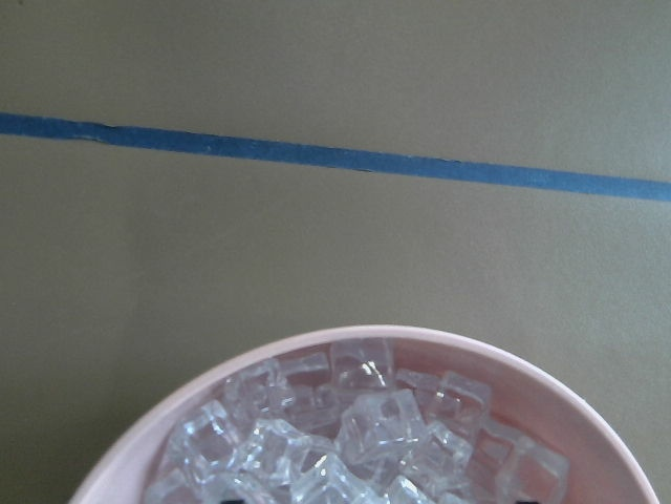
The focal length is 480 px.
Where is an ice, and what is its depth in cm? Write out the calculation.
Position in the image: (383, 424)
Edge pixels: (338, 433), (422, 416)
Size in pixels = √((422 - 338)² + (433 - 416)²) = 86 px
True size ≈ 3.3 cm
Distance from the camera = focal length × true size / size in pixels = 480 × 3.3 / 86 = 18.4 cm
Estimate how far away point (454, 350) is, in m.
0.148
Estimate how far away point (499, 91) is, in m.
0.248
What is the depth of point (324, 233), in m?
0.240
